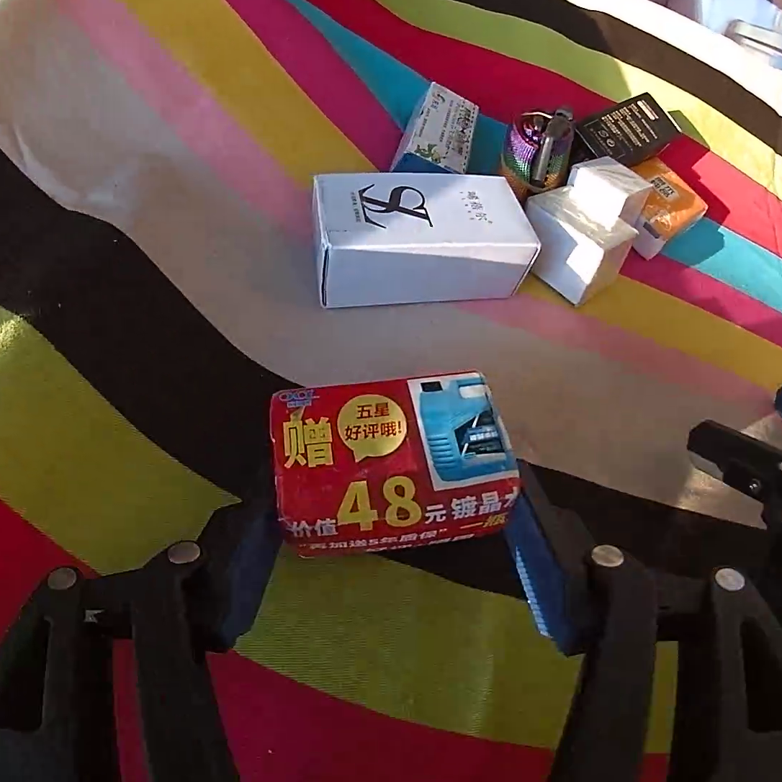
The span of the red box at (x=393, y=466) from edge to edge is 54 millimeters.
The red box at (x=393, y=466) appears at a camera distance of 97 millimeters.
